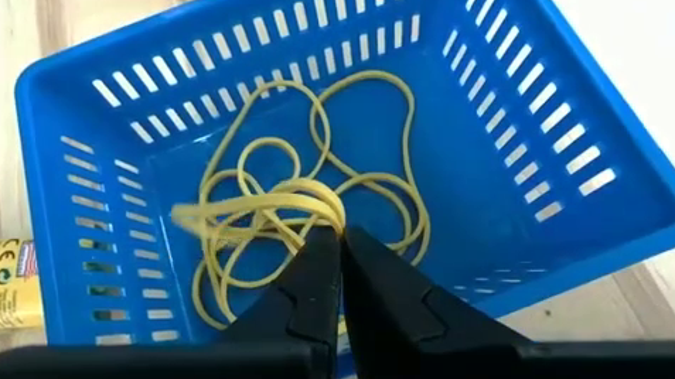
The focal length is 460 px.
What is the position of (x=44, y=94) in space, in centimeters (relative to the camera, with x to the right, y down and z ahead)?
(-8.9, -2.9, 13.2)

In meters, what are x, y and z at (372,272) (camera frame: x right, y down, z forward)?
(0.006, 0.014, 0.081)

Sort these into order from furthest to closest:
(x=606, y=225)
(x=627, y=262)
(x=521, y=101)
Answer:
(x=521, y=101), (x=606, y=225), (x=627, y=262)

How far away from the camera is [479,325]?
0.063m

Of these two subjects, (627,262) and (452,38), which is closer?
(627,262)

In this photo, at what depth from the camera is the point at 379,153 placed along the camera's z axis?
6.89 inches

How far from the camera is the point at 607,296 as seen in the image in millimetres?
157

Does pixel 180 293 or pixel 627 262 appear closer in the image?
pixel 627 262

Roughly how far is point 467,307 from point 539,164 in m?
0.094

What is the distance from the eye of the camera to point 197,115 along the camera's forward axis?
17.2 centimetres

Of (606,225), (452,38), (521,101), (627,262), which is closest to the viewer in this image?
(627,262)

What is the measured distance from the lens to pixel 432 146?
0.569 ft

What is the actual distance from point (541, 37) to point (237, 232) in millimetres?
114

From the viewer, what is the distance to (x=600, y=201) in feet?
0.420

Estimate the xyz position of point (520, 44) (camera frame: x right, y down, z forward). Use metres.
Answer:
(0.054, -0.043, 0.138)

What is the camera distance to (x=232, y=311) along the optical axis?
15.8 cm

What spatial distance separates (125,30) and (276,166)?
7.0 cm

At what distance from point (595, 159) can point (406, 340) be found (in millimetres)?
94

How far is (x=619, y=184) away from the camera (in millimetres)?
121

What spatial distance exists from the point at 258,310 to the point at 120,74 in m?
0.119

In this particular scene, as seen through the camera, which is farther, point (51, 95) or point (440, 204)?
point (440, 204)

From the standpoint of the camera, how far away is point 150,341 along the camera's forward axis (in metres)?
0.137

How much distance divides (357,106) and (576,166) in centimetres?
8.0
